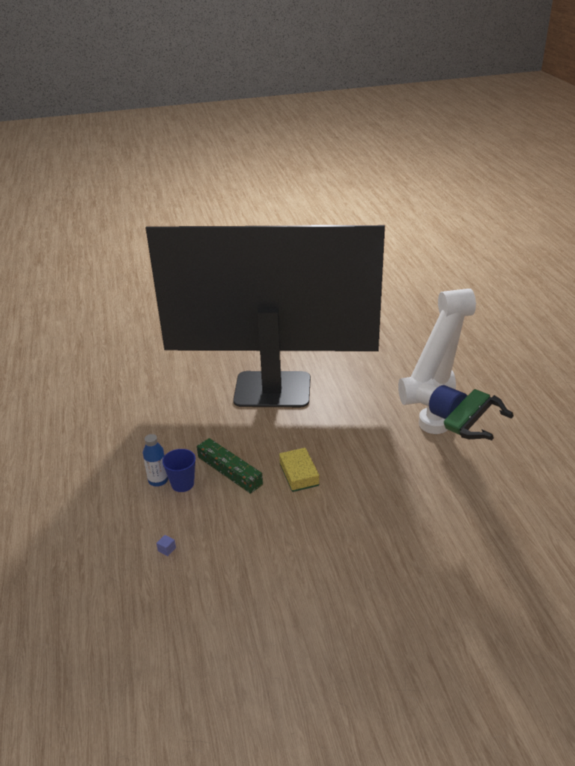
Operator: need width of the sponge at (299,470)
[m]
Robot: Approximately 0.08 meters
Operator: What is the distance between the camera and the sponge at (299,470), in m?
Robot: Approximately 1.82 meters
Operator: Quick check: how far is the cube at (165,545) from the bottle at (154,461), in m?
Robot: Approximately 0.23 meters
